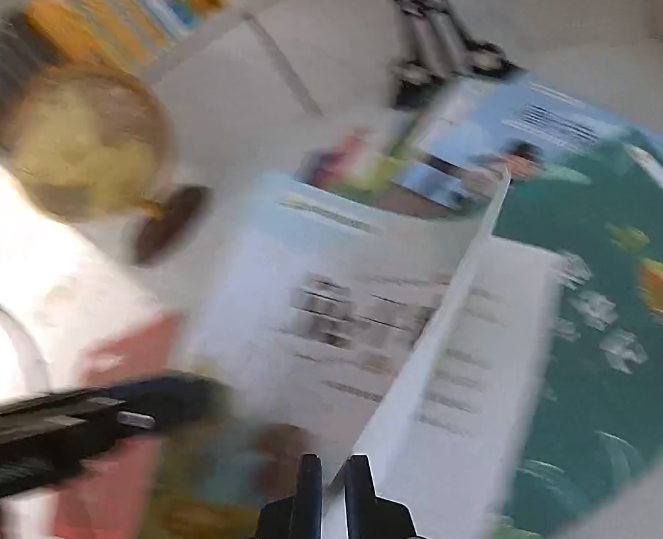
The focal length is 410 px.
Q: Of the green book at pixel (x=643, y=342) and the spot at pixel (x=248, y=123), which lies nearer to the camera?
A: The green book at pixel (x=643, y=342).
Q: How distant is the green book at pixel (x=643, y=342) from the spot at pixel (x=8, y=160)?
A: About 54.5 cm.
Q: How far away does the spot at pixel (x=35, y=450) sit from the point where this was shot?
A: About 7.9 cm.
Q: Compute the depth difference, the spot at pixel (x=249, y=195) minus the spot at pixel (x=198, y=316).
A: About 10.0 cm.
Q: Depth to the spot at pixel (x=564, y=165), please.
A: About 21.1 cm.
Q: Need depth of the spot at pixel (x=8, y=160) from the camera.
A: About 33.5 cm.
